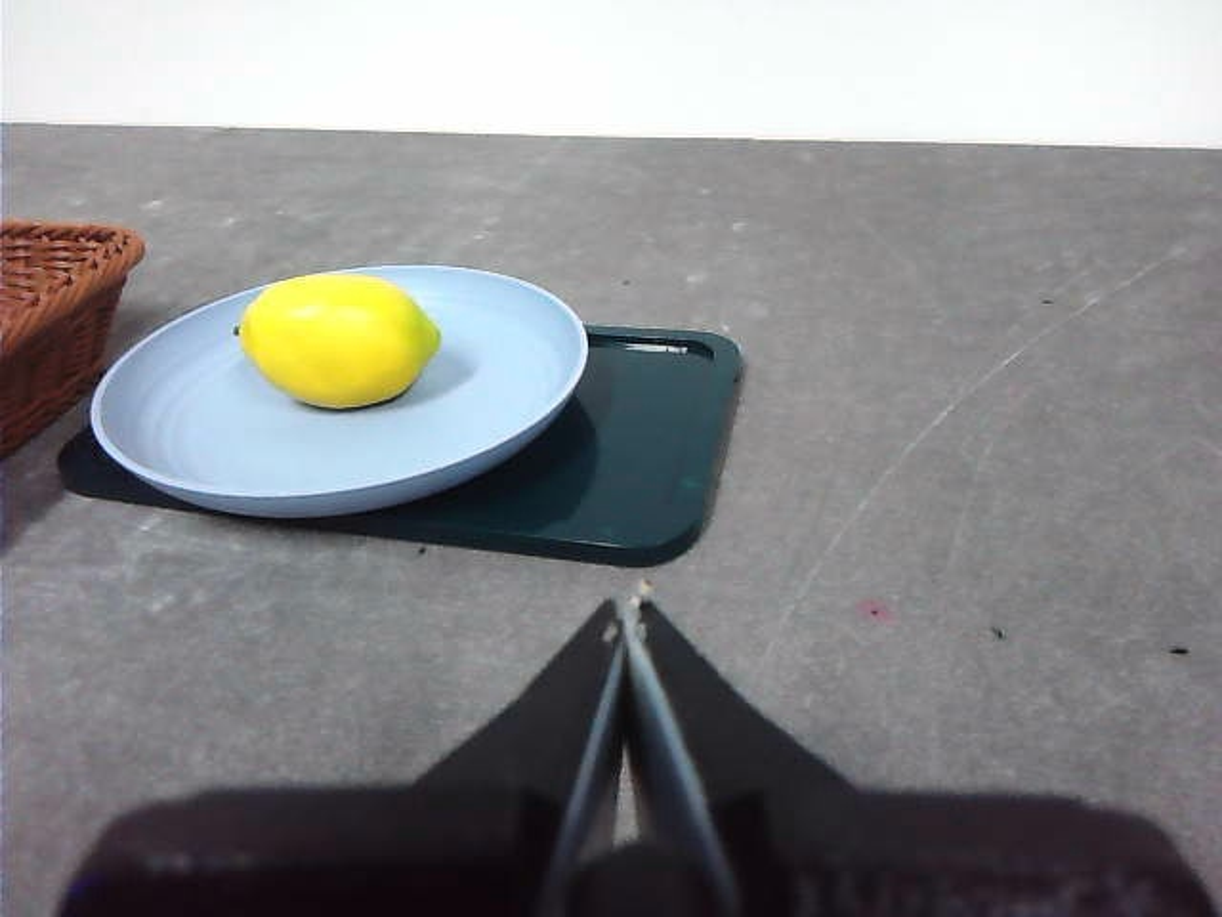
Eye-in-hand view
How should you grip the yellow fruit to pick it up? Gently, across its narrower middle
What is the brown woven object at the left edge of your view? A wicker basket
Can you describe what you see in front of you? I see a gray, slightly scratched surface with a dark tray on it, and a light blue plate holding a yellow lemon rests on the tray. Part of a brown woven basket is visible at the left edge. My closed gripper points toward the scene from the bottom, and the background is white.
